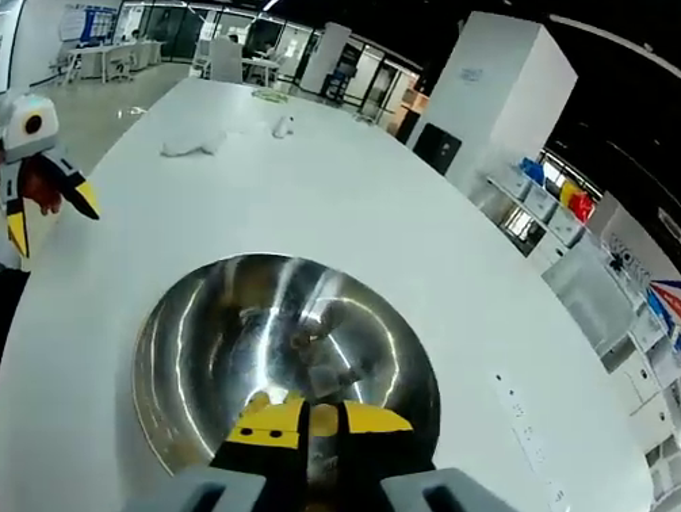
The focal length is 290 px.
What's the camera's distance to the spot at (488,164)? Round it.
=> 254 cm
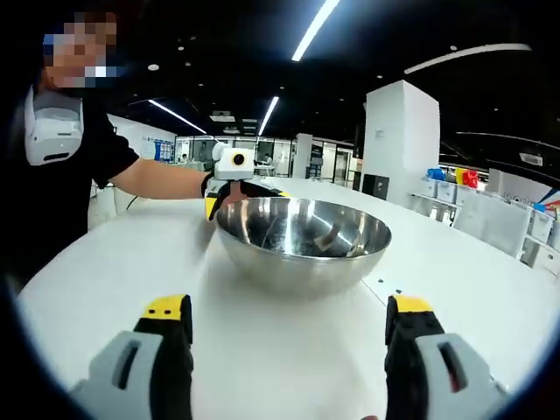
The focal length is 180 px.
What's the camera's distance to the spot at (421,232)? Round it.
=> 48 cm
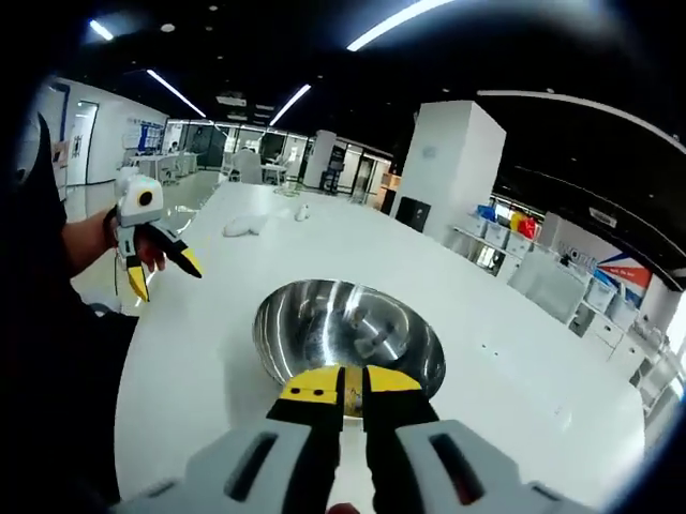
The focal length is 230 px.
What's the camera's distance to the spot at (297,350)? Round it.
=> 22 cm
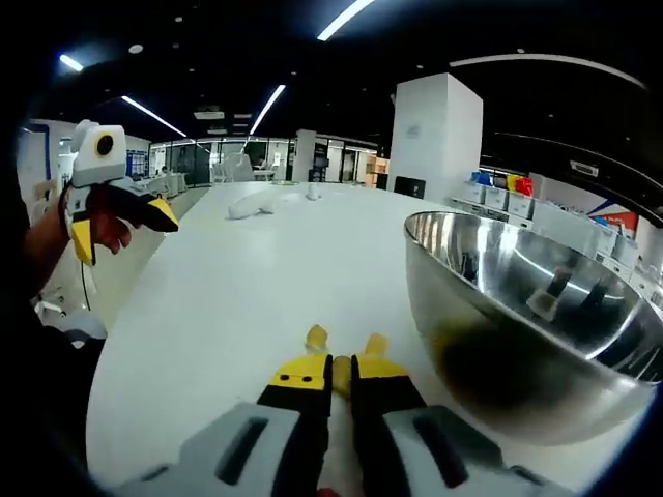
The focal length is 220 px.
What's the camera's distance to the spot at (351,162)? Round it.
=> 571 cm
